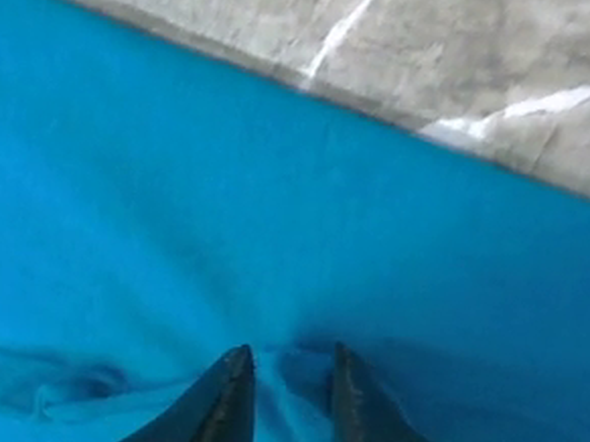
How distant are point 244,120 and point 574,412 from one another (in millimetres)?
81

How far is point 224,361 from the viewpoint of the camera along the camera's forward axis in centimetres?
13.5

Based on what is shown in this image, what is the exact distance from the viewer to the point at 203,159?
0.156 m

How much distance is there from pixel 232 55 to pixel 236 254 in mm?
38

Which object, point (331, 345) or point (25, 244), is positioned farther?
point (25, 244)

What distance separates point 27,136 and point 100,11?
3.2 centimetres

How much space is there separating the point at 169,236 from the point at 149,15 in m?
0.043

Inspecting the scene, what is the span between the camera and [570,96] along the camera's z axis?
0.128m

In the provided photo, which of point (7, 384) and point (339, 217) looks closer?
point (339, 217)

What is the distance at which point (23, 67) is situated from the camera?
168 mm

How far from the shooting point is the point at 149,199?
16.2 centimetres

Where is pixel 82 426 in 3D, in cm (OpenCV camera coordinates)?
(-5.1, 4.9, 19.0)

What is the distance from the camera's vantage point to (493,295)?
0.460 feet

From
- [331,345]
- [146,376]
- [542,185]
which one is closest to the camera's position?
[542,185]

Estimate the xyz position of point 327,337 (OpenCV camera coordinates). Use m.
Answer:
(0.006, 0.023, 0.155)

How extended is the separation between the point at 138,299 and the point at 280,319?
0.033 m

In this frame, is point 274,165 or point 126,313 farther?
point 126,313

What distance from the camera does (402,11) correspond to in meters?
0.135

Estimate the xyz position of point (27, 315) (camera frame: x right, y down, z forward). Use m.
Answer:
(-0.062, 0.022, 0.185)

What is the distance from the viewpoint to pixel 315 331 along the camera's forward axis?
15.6 centimetres

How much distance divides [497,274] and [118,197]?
0.255 ft

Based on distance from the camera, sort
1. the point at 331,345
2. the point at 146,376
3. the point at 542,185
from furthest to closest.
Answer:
the point at 146,376 → the point at 331,345 → the point at 542,185

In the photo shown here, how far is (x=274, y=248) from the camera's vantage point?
0.155 meters
